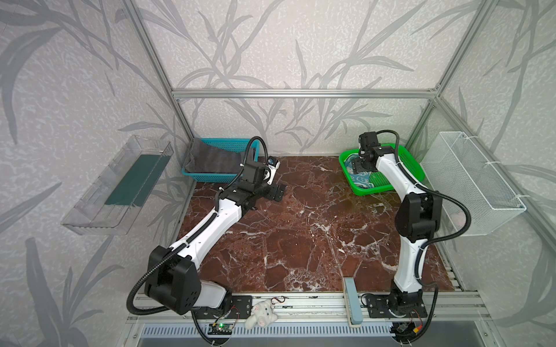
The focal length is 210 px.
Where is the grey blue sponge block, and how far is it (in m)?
(355, 310), 0.696 m
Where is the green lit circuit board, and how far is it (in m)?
(221, 327), 0.721 m
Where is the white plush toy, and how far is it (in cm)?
(261, 315), 70.3 cm
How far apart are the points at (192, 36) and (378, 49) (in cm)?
72.4
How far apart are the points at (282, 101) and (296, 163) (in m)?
0.350
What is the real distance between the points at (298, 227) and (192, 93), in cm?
76.9
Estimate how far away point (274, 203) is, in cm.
102.6
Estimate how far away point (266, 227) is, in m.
0.953
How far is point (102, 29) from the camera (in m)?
0.640
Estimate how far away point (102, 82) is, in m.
0.639
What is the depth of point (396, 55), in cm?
86.9
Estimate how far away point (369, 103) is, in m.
1.042
